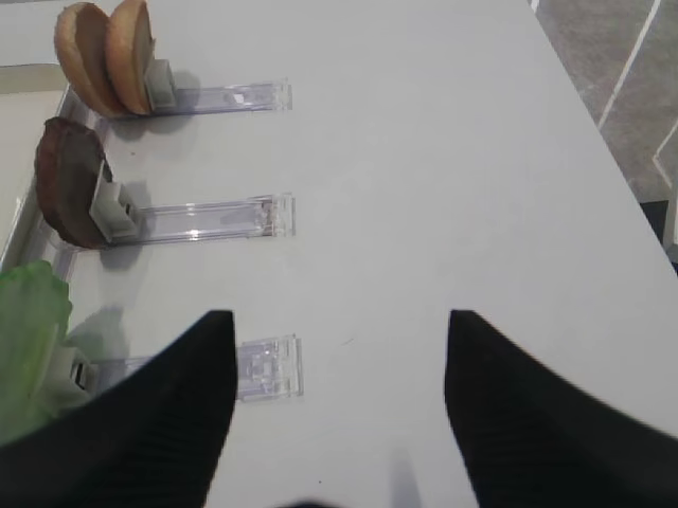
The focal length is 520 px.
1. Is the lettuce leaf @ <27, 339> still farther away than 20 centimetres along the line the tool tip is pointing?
no
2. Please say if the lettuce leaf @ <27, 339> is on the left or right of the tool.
Easy: left.
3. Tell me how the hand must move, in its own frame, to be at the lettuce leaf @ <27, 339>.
Move 14.9 centimetres left, 6.8 centimetres down and 11.0 centimetres forward.
